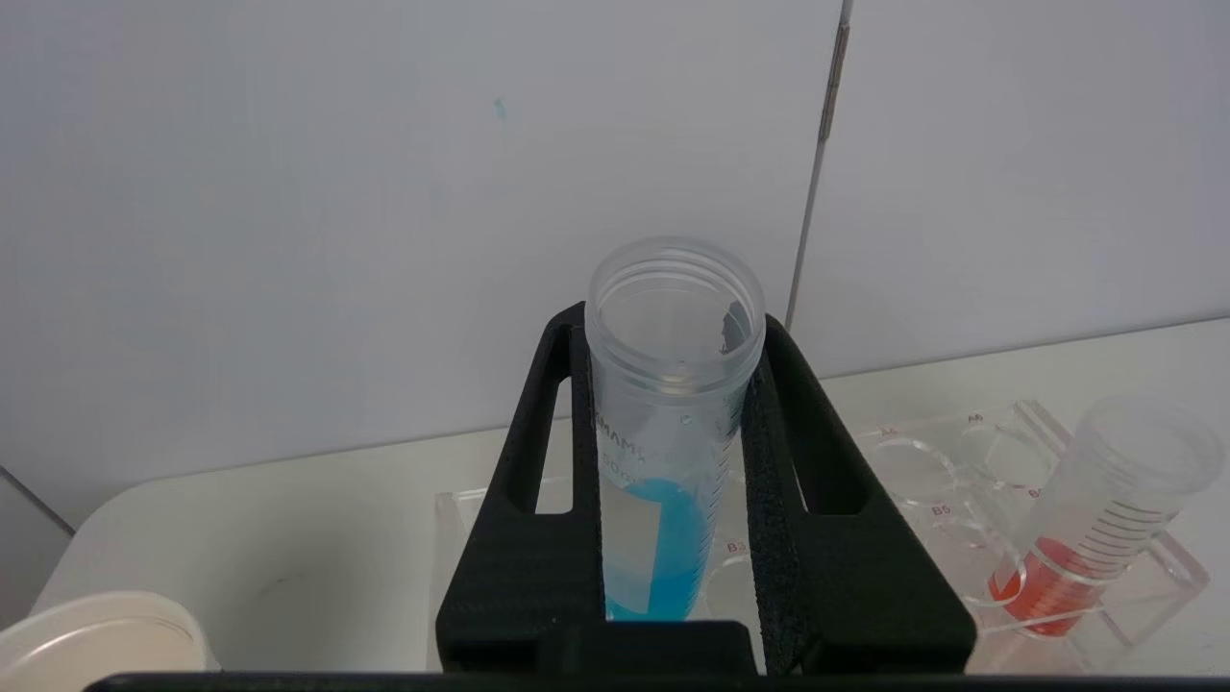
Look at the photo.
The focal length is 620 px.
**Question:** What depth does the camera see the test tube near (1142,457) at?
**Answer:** about 16.7 centimeters

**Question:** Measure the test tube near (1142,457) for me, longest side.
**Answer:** about 8.7 centimeters

